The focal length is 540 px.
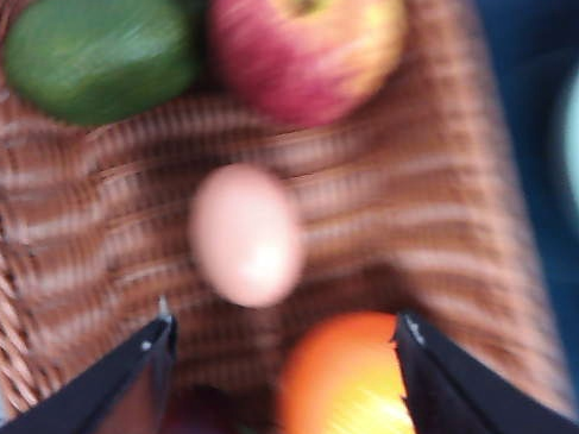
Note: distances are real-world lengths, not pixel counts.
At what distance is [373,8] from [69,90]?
0.12 meters

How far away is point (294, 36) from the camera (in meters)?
0.18

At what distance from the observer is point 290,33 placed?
183 mm

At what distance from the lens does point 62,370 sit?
0.700ft

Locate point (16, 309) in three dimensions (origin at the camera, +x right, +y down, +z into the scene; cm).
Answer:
(-9.9, 3.4, 19.9)

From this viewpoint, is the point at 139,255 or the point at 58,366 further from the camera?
the point at 139,255

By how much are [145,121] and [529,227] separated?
19.2cm

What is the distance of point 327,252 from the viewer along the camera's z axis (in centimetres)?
25.6

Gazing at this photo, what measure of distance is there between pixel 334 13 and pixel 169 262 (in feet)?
0.44

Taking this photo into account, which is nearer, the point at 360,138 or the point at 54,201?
the point at 54,201

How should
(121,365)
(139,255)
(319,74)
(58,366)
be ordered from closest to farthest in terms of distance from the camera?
1. (121,365)
2. (319,74)
3. (58,366)
4. (139,255)

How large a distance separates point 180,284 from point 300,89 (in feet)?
0.37

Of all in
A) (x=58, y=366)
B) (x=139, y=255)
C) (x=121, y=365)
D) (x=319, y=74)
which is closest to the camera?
(x=121, y=365)

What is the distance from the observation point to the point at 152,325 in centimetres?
11.9

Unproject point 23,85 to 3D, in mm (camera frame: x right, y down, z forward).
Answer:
(-101, -50, 206)

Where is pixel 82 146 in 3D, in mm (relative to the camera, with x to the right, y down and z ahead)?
(-94, -32, 245)

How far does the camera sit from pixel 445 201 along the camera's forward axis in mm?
220

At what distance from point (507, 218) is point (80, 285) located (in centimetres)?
17.5

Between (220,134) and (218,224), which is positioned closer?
(218,224)

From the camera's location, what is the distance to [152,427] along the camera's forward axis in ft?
0.36

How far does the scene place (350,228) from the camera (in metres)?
0.26

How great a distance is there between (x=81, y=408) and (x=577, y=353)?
10.03 inches

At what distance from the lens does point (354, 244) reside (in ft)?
0.84
